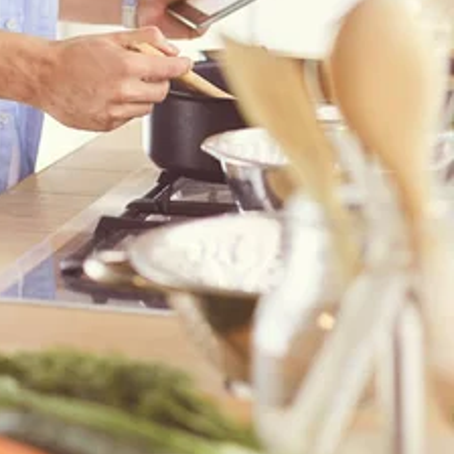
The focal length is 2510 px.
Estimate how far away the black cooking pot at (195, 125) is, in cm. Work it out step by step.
Edges: (208, 55), (208, 182)
Physical size across the view ≈ 11.2 cm
Apparent size = 182 - 55 = 127 px
Depth = focal length * physical size / apparent size = 2510 * 11.2 / 127 = 221.4 cm
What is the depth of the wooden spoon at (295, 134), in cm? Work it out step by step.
Edges: (234, 41), (353, 277)
Physical size across the view ≈ 16.4 cm
Apparent size = sqrt((353 - 234)^2 + (277 - 41)^2) = 264 px
Depth = focal length * physical size / apparent size = 2510 * 16.4 / 264 = 155.9 cm
